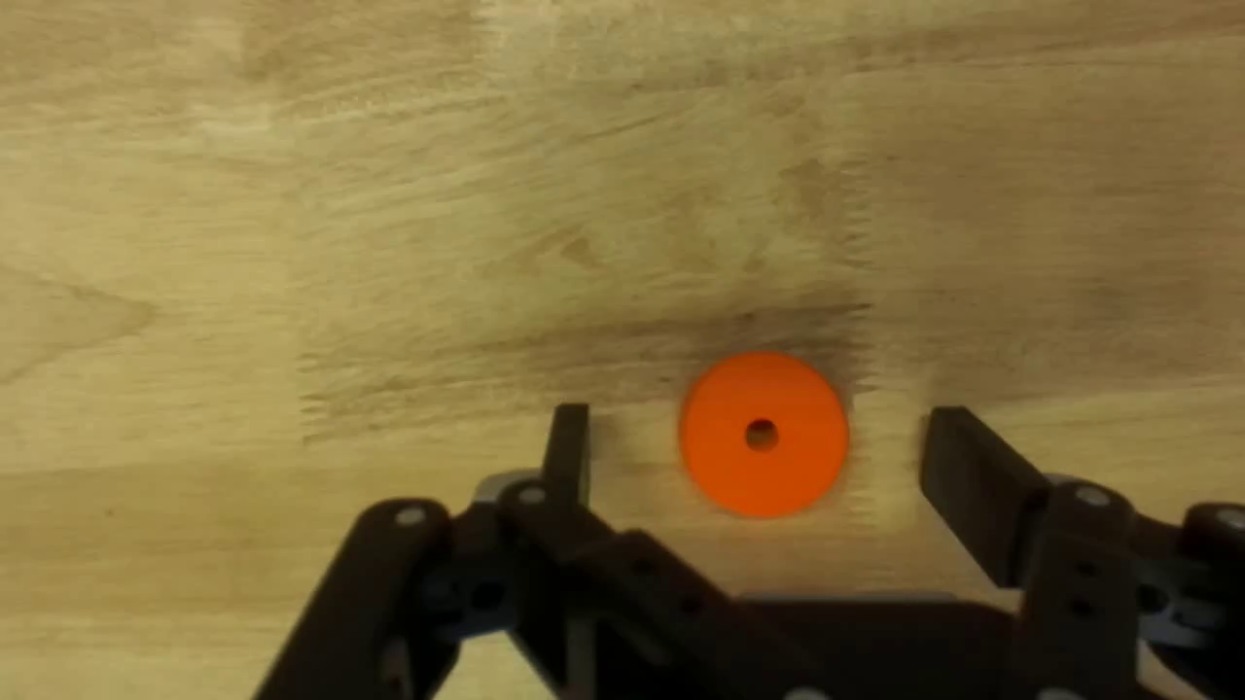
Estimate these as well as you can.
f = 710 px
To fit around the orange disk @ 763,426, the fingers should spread 37 mm.
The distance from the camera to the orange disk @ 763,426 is 162 mm.
